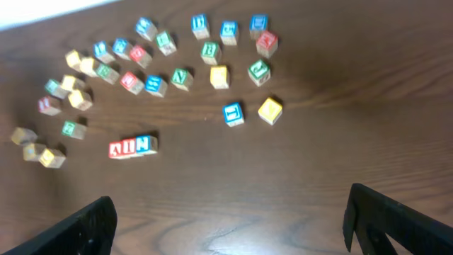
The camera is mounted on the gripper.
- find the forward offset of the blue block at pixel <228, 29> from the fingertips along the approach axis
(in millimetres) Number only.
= 411
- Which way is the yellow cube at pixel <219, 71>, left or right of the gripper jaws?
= left
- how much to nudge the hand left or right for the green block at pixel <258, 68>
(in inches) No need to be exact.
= right by 2
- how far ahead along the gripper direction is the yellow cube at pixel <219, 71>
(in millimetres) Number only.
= 361
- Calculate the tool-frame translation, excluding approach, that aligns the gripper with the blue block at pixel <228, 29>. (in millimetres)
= right by 6 / up by 58
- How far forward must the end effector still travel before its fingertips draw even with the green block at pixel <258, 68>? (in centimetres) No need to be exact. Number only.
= 35
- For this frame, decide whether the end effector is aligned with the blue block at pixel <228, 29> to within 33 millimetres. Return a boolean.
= false
